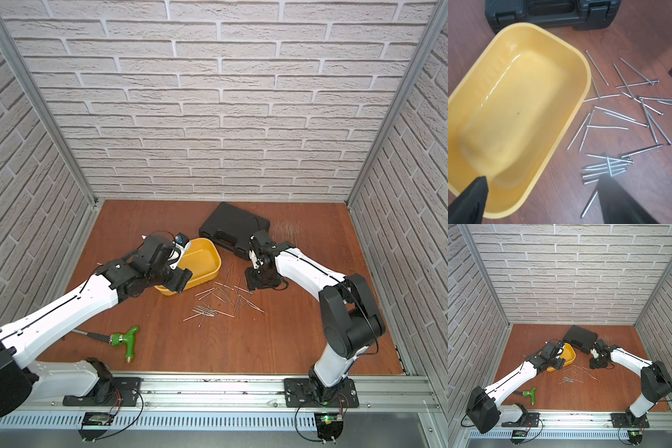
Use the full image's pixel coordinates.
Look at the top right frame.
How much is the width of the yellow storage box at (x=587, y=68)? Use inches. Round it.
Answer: 6
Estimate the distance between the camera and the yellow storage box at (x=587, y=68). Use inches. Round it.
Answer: 8
